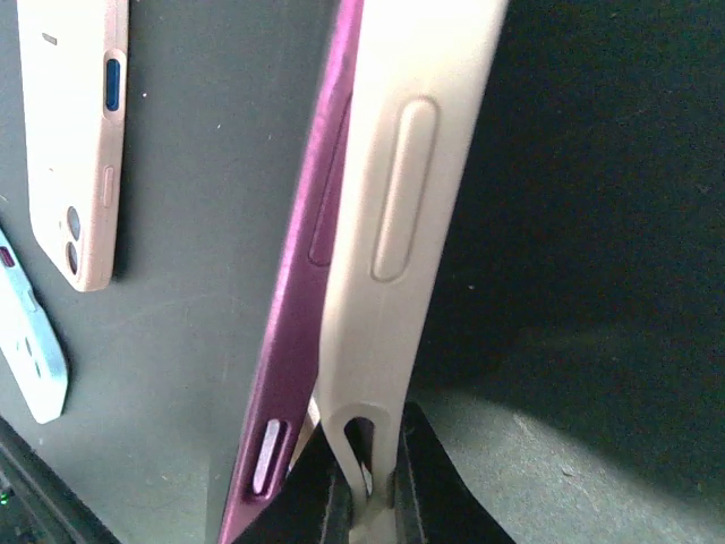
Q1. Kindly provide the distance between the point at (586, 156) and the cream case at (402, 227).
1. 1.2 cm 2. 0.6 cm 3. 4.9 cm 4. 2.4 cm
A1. 3. 4.9 cm

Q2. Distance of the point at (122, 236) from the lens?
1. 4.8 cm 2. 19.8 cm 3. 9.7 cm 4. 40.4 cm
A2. 2. 19.8 cm

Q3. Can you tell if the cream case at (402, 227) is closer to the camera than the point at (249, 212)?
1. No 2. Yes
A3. 2. Yes

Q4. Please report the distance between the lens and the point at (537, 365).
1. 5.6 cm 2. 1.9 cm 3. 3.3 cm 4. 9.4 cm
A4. 4. 9.4 cm

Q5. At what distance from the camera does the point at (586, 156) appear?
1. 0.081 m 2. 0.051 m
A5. 1. 0.081 m

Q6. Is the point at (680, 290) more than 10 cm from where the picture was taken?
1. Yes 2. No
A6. 2. No

